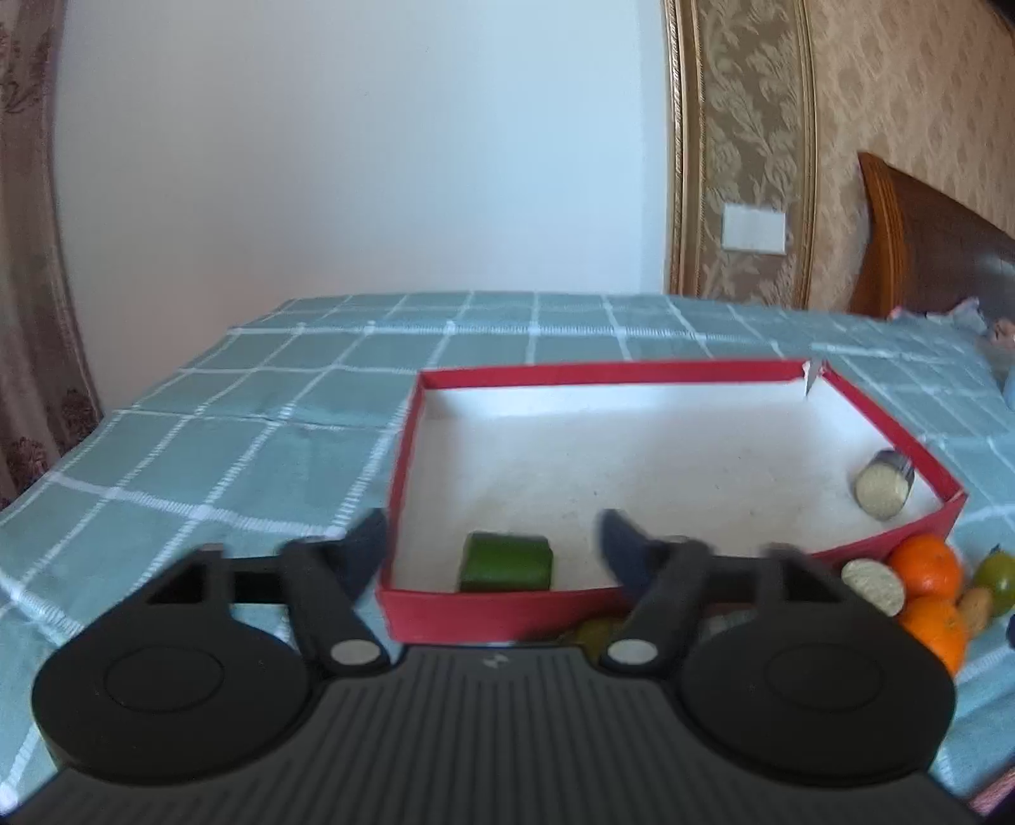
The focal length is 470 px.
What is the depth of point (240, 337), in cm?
50.8
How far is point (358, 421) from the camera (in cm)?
32.4
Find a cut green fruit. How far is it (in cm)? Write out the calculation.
Location: (502, 562)
Edges: (463, 561), (551, 563)
Size in pixels = √((551 - 463)² + (563 - 561)²) = 88 px
True size ≈ 3.2 cm
Distance = focal length · true size / size in pixels = 470 · 3.2 / 88 = 17.1 cm
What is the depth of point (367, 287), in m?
0.815
